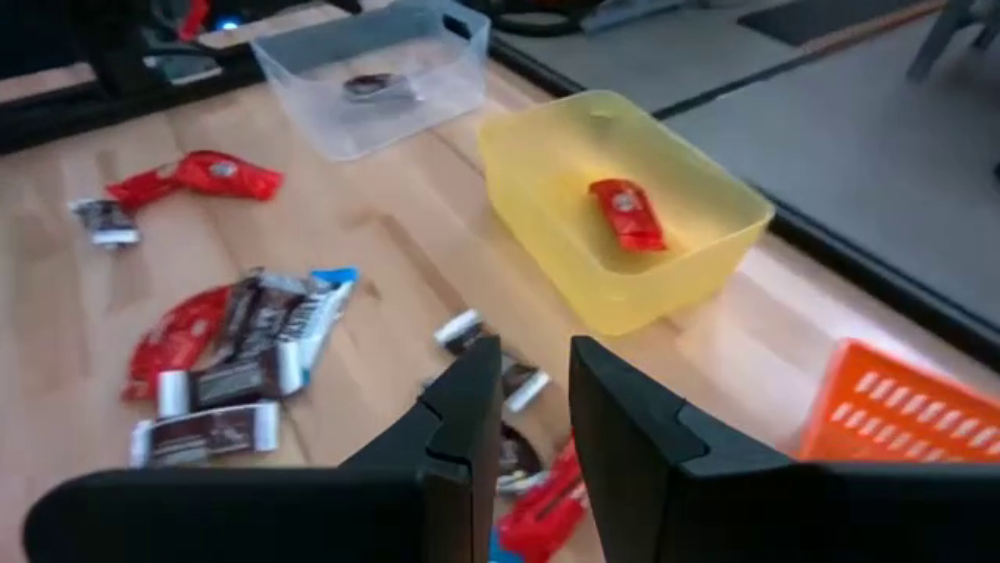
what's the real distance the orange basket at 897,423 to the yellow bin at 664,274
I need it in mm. 136
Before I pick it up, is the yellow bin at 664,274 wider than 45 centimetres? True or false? false
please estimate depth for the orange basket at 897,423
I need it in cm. 25
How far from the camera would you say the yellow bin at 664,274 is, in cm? 28
